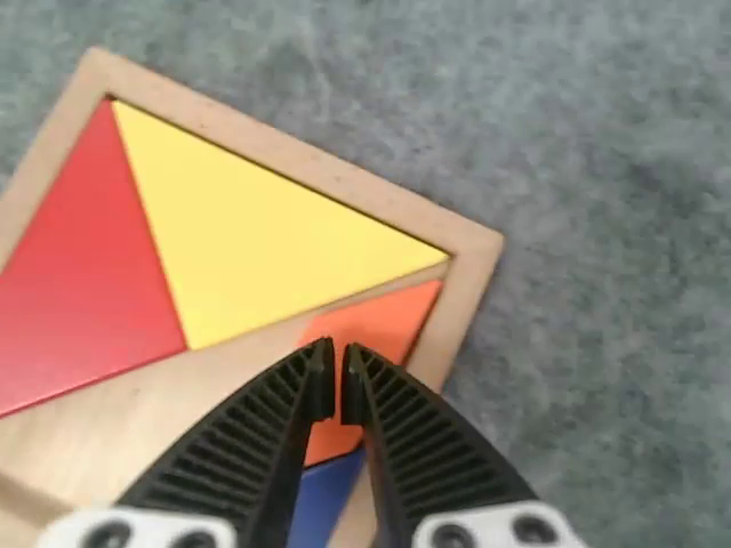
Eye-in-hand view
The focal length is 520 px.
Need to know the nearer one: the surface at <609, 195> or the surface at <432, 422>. The surface at <432, 422>.
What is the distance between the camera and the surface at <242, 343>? 14.0 cm.
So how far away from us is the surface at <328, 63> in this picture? 15.1 cm.
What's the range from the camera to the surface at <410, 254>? 14.1 cm.
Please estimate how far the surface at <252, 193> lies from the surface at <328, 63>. 4.5 cm.
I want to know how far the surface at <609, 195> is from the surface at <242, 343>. 11.2 cm.
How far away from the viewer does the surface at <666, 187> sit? 15.1 cm.
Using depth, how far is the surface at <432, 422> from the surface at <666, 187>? 10.6 cm.
